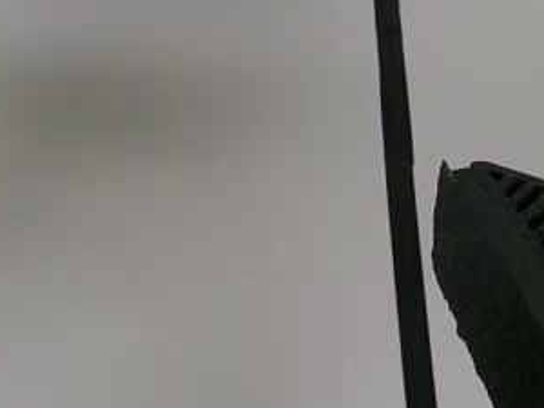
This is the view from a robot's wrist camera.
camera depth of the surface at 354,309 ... 44.0 cm
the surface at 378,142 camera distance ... 48.0 cm
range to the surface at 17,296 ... 43.2 cm
